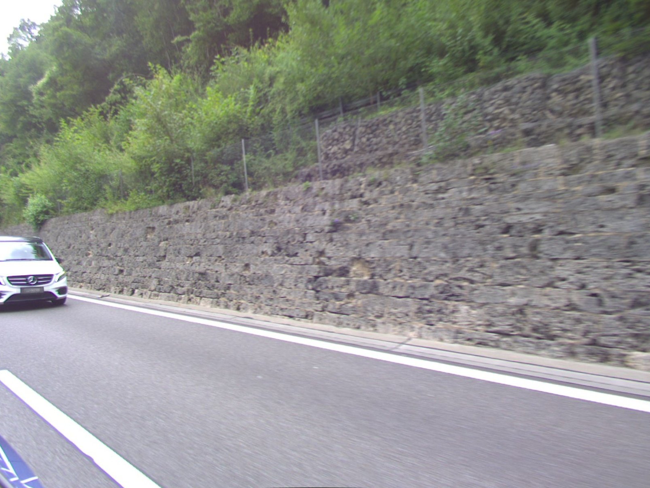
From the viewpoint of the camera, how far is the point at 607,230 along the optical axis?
5.04 metres

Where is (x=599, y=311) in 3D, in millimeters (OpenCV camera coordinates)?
(3248, 780, 4860)

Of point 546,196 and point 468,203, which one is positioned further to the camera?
point 468,203

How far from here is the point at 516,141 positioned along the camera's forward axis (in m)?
6.65

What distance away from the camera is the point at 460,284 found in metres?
6.04

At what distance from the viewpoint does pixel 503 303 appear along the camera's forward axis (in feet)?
18.3

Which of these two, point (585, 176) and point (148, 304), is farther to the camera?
point (148, 304)

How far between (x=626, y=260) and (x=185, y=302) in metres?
9.20

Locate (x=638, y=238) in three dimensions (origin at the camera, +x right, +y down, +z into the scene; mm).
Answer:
(3713, -61, 4864)

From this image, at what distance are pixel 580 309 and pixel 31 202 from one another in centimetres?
2503

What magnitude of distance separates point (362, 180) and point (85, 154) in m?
16.6

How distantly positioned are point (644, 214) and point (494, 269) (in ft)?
5.86

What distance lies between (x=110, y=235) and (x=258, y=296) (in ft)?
30.0

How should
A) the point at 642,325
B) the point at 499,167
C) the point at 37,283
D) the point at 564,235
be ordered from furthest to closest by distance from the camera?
the point at 37,283
the point at 499,167
the point at 564,235
the point at 642,325

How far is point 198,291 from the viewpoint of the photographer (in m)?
10.3

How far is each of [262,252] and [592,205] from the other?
20.6 ft

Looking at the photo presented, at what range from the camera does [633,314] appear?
4666 mm

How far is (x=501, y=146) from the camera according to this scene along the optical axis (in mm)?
6466

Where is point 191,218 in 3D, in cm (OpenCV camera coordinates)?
(-376, -69, 1140)

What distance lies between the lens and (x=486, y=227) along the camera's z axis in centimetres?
601

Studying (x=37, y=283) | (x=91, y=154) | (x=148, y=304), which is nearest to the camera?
(x=148, y=304)

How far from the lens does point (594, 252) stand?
16.4ft

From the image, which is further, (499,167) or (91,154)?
(91,154)
